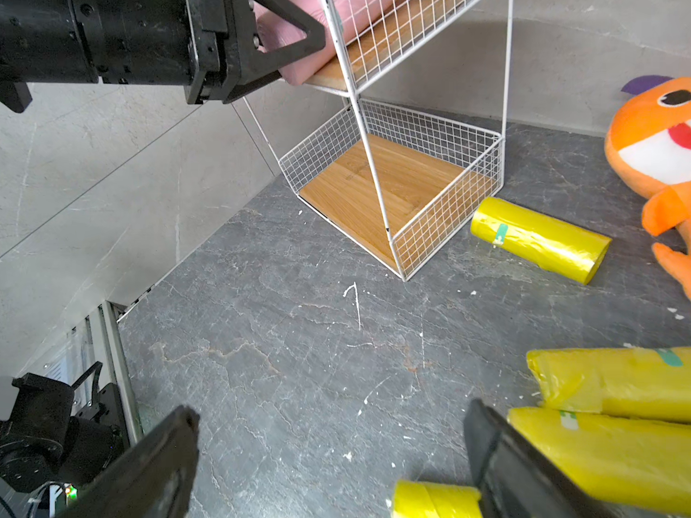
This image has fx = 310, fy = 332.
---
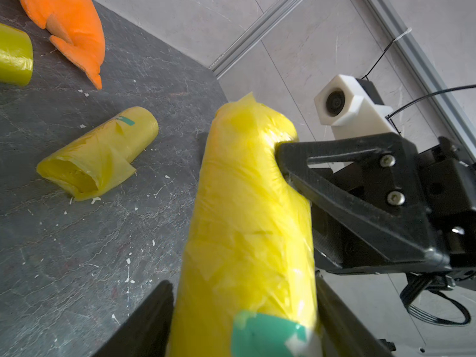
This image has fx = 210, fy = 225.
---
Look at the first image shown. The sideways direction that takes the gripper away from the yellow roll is left.
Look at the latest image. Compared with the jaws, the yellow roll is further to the left in the image.
